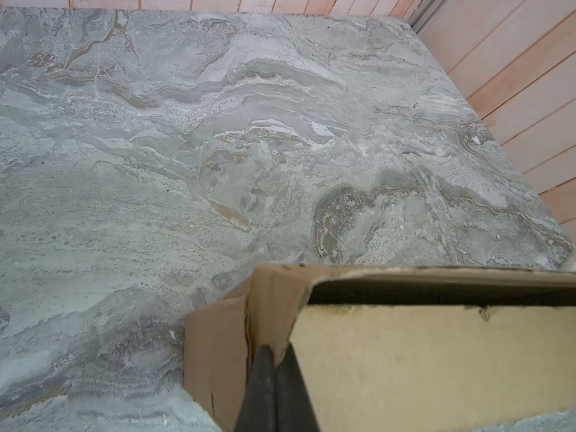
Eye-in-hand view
From the fingertips, the distance to the box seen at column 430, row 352 comes to 8.1 cm.
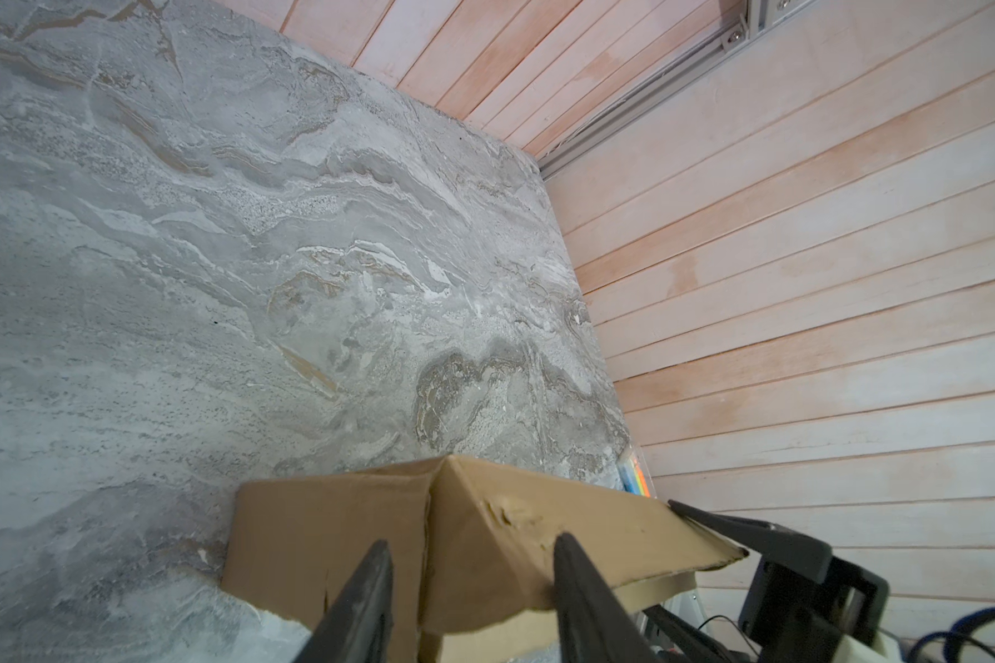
From the fingertips, the distance to the cardboard seen at column 469, row 517 comes to 1.0 cm.
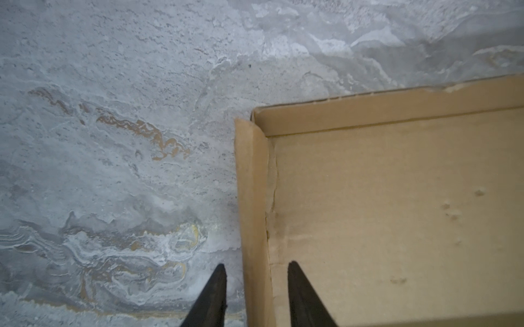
From the fingertips, the distance to the box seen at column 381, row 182 comes to 10.5 cm.
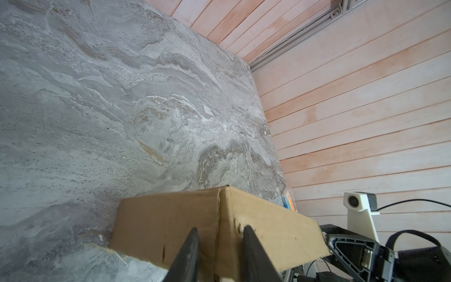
From the fingertips, the distance to the cardboard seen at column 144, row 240 comes to 8.2 cm.
